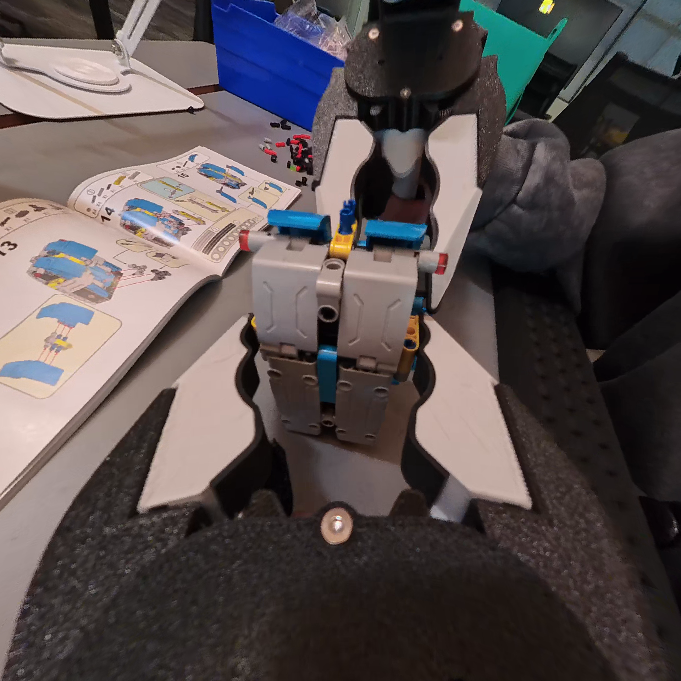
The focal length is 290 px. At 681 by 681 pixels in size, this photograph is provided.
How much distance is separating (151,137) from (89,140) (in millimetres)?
62

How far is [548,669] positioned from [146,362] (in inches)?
7.87

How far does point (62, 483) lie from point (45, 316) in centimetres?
9.1

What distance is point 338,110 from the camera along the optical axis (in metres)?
0.162

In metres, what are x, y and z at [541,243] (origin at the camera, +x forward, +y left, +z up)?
(0.262, -0.184, 0.089)

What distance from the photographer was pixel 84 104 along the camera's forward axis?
31.2cm

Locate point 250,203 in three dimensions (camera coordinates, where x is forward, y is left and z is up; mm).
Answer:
(298, 94, 143)

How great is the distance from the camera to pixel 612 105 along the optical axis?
1.043 metres

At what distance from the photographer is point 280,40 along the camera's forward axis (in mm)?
405

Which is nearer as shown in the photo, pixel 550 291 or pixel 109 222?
pixel 109 222

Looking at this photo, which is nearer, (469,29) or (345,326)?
(345,326)

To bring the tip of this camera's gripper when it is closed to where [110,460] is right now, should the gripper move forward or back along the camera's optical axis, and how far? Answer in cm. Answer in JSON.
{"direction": "back", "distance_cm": 8.6}

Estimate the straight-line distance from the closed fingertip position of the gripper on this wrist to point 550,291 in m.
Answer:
0.327

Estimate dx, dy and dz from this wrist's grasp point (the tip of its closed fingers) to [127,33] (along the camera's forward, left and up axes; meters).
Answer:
(0.210, 0.270, 0.375)

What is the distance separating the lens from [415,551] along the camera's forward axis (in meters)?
0.048

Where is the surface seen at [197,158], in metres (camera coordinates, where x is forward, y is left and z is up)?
(0.321, 0.161, 0.205)

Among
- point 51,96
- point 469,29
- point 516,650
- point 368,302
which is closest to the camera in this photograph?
point 516,650

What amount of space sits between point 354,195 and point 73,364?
0.174 m

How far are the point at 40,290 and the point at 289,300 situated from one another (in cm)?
16.5

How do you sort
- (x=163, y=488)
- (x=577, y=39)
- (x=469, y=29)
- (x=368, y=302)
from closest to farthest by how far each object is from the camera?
(x=163, y=488), (x=368, y=302), (x=469, y=29), (x=577, y=39)

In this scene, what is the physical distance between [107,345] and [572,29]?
6.927 metres

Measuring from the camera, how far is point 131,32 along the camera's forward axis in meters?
0.361

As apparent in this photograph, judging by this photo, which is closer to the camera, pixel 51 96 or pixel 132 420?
pixel 132 420

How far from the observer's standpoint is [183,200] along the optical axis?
0.254 m

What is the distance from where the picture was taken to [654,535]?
200mm

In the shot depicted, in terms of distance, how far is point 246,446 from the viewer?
0.229 feet

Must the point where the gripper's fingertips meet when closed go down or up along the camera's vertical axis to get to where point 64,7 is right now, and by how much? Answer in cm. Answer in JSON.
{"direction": "up", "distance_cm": 253.7}
